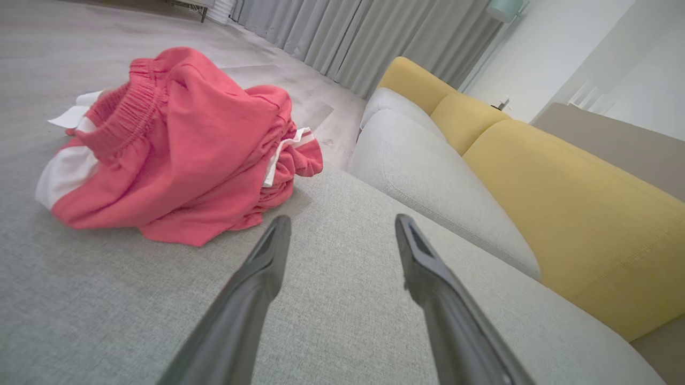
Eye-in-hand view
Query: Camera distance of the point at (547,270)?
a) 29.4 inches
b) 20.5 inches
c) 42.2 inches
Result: a)
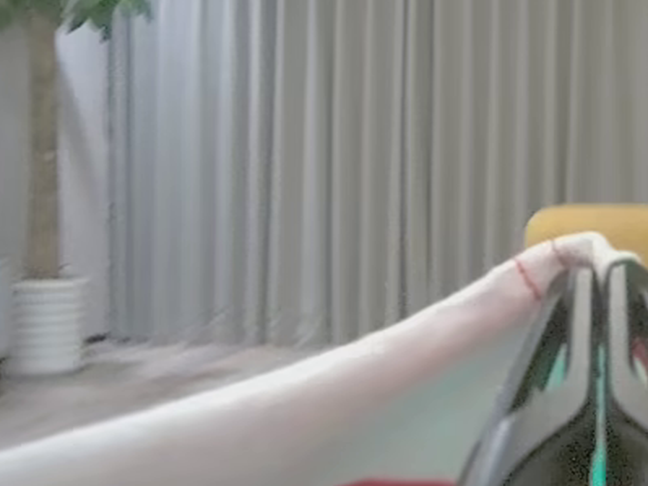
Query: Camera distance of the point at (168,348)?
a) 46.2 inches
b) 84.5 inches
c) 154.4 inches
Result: c)
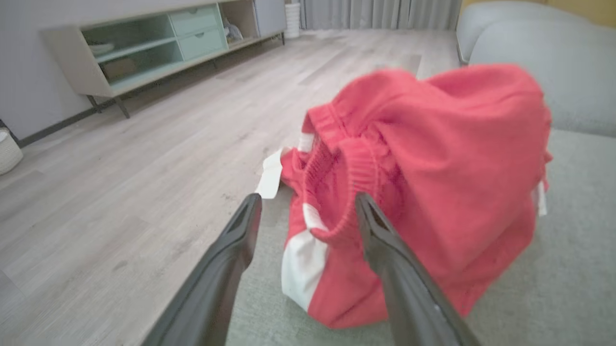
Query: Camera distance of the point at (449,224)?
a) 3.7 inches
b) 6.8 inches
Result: a)
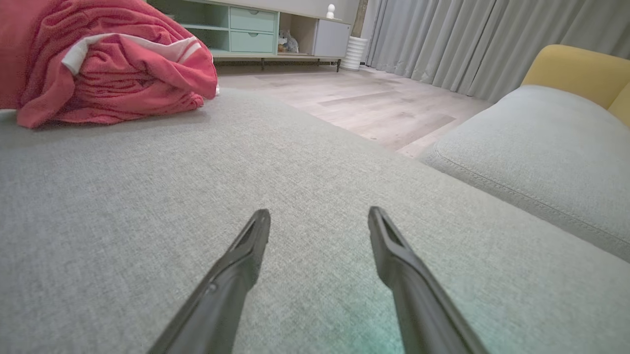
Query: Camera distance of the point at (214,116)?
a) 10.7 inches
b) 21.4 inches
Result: a)
